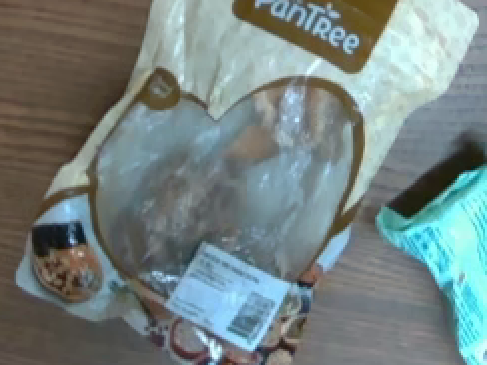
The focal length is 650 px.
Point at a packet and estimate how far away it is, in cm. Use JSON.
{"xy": [307, 41], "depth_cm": 30.7}
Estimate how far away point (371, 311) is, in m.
0.341
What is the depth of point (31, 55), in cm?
34.3
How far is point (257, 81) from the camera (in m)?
0.307
